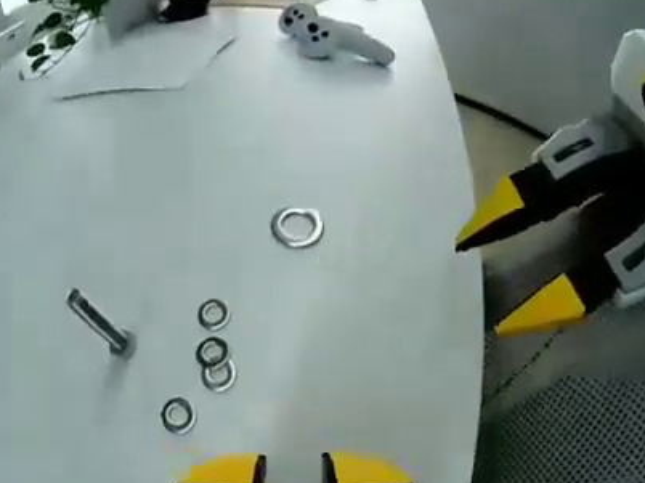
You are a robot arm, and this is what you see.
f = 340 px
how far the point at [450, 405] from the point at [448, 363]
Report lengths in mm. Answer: Around 26 millimeters.
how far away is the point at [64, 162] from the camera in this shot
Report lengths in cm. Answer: Around 26.8 centimeters.
